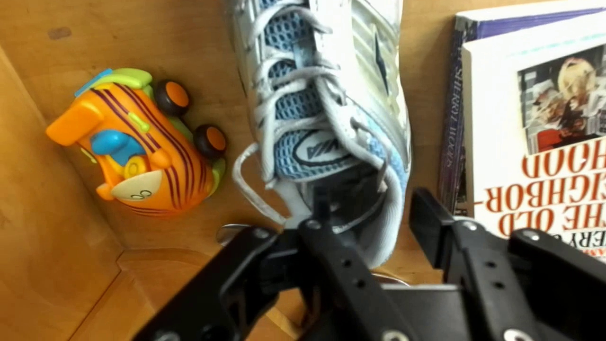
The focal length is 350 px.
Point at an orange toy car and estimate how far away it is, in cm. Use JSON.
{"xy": [139, 142], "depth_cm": 24.6}
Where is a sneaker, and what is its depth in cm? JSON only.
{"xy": [316, 45], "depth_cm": 15.4}
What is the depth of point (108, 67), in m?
0.271
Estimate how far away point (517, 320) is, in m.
0.073
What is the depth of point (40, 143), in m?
0.305
